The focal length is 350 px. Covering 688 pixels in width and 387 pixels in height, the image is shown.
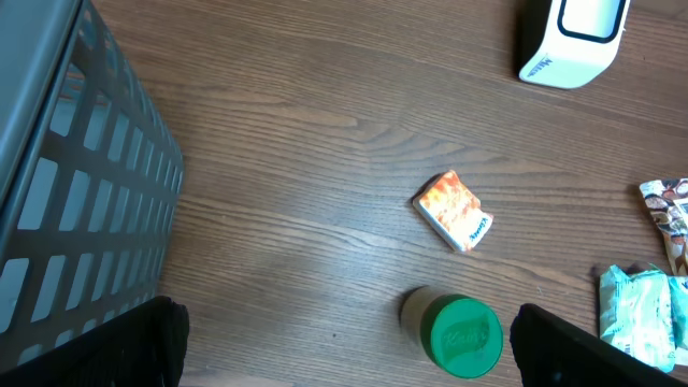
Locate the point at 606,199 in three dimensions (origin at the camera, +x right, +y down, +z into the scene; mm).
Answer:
(321, 6, 425)

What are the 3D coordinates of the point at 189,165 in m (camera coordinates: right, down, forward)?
(-0.162, -0.031, 0.363)

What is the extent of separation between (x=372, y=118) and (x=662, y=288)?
0.371m

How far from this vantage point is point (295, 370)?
0.348 meters

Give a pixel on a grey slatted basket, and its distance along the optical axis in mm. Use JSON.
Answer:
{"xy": [65, 184], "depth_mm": 138}

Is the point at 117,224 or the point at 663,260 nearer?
the point at 117,224

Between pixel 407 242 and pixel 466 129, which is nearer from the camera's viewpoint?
pixel 407 242

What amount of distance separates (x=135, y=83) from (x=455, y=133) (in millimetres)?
326

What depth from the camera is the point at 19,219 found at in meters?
0.112

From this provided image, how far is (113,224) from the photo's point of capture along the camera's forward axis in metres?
0.192

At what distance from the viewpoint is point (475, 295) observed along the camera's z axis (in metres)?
0.385

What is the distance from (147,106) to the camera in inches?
8.74

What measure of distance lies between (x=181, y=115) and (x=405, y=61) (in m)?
0.260

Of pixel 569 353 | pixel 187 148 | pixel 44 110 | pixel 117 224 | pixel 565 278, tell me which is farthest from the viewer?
pixel 565 278

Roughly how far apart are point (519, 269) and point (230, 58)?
15.84 inches

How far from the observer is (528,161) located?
0.417 meters

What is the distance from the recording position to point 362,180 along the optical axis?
38.5 cm

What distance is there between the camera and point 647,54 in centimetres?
46.5
